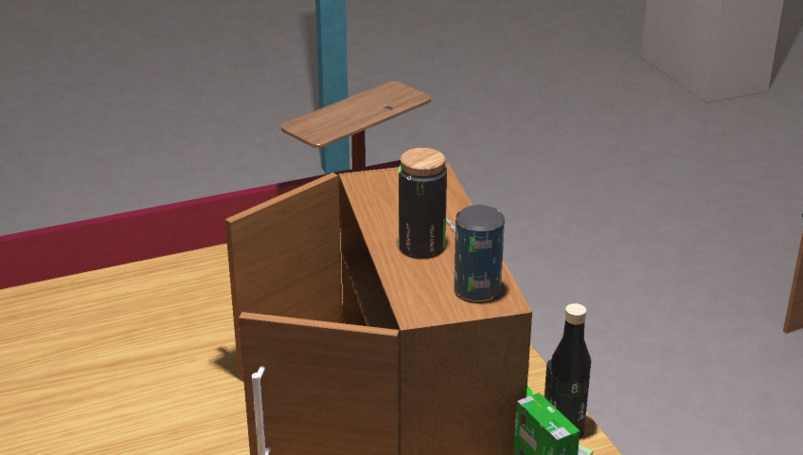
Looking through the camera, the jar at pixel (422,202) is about 1.73 m away.
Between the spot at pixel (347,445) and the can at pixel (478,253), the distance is 0.34 m.
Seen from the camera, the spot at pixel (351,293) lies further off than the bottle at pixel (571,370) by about 0.29 m.
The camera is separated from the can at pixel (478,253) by 1.65 m.
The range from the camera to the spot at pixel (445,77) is 4.88 m.
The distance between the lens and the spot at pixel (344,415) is 1.71 m.
